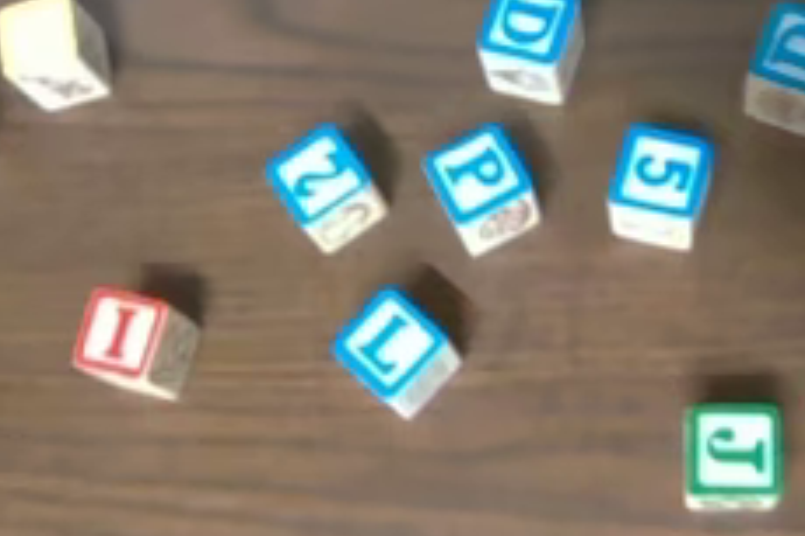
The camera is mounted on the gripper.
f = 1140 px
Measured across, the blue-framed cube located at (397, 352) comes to 3.6 centimetres.
